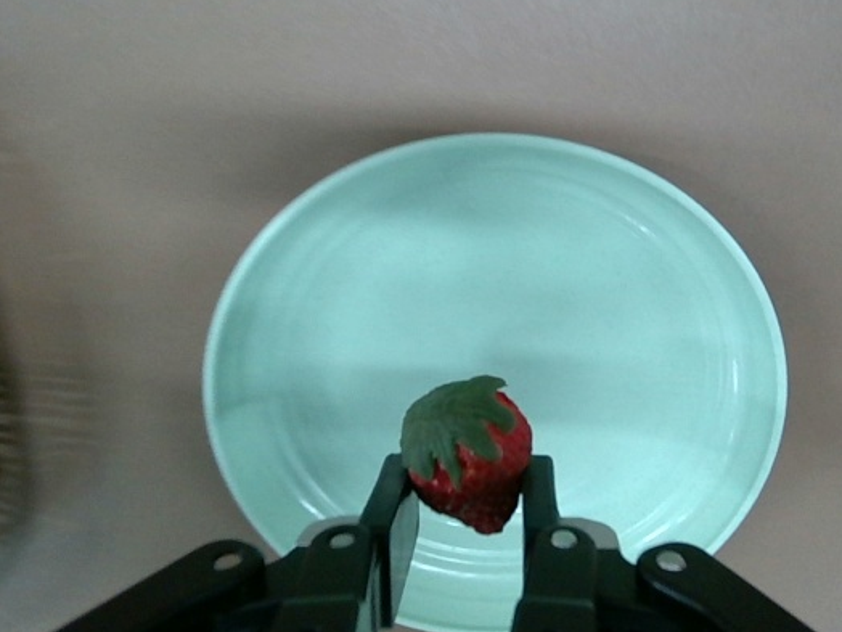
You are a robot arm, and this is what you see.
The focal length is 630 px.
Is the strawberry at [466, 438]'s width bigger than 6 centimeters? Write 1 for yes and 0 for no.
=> 0
